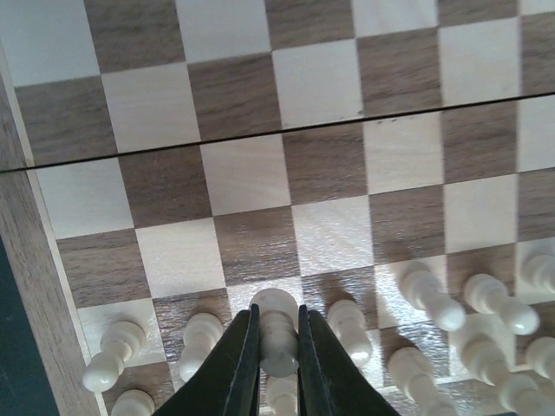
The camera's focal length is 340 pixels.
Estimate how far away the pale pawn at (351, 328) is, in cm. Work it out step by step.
Actual span ≈ 2.4 cm
Edges: (335, 303), (370, 357)
Span in the image = sqrt((370 - 335)^2 + (357 - 303)^2) = 64 px
Distance = focal length * actual span / span in the image = 340 * 2.4 / 64 = 12.8 cm
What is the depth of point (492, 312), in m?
0.132
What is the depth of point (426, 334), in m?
0.148
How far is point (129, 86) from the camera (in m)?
0.120
